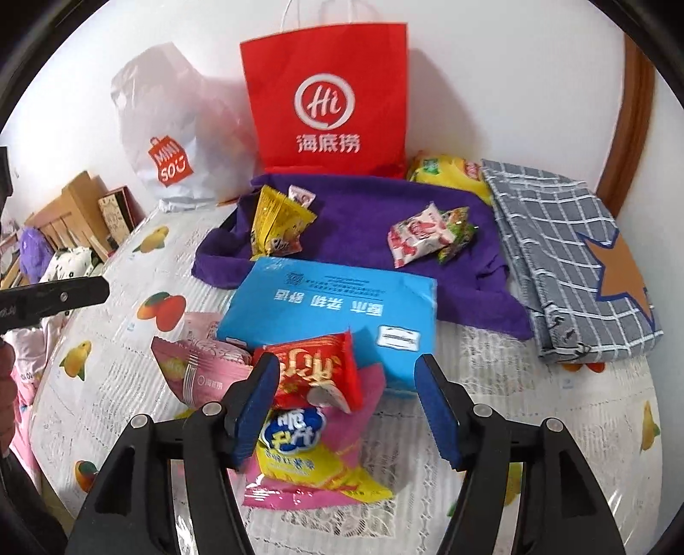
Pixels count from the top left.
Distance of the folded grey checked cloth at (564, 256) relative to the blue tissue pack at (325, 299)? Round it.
31 cm
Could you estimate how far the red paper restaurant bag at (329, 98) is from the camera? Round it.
28 cm
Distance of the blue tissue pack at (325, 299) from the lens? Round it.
19 cm
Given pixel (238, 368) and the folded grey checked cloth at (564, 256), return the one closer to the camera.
Pixel (238, 368)
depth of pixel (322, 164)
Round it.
37 cm
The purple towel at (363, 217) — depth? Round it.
35 cm
